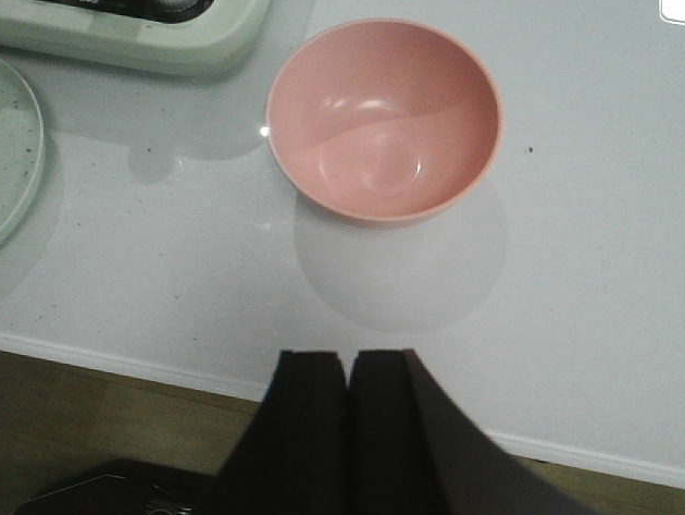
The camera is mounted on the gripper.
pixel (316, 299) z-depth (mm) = 328
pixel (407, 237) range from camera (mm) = 340
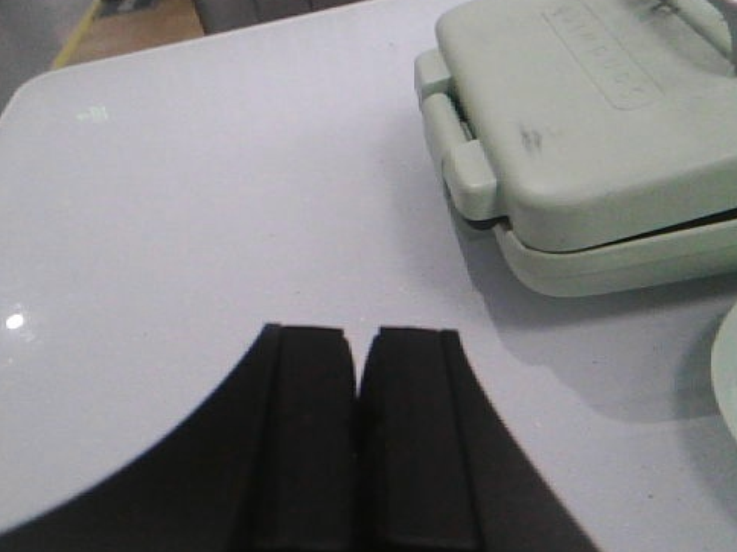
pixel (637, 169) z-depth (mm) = 356
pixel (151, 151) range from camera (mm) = 683
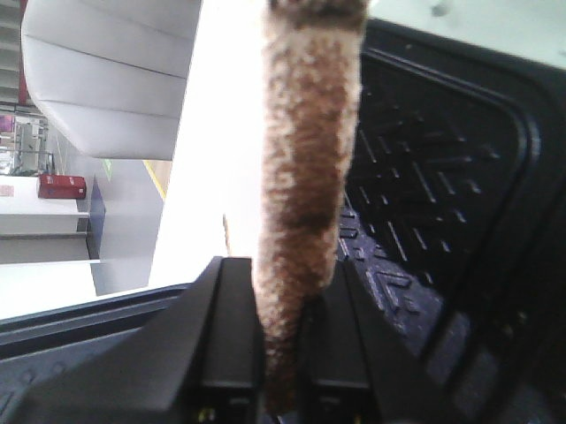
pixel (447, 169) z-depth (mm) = 156
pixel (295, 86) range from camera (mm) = 68
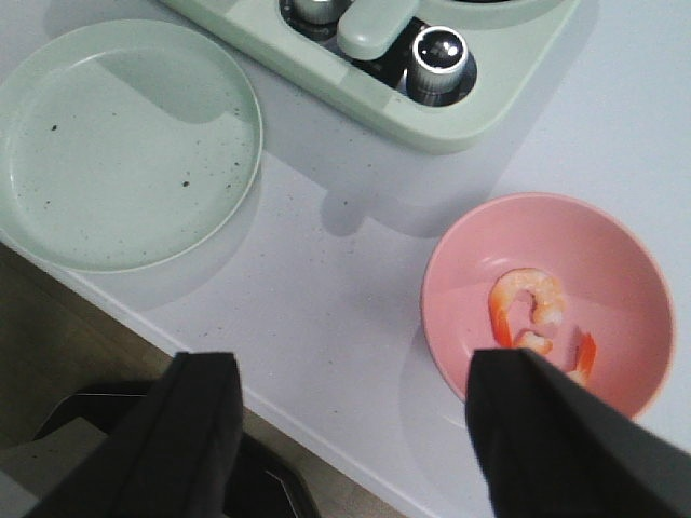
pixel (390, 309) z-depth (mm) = 344
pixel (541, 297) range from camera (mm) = 332
